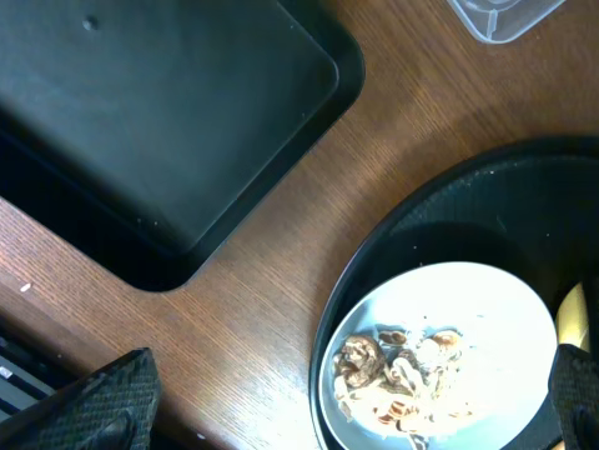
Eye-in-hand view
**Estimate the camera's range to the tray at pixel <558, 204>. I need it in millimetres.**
around 302 mm

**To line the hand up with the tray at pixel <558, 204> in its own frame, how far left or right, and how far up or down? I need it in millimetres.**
right 150 mm, down 46 mm

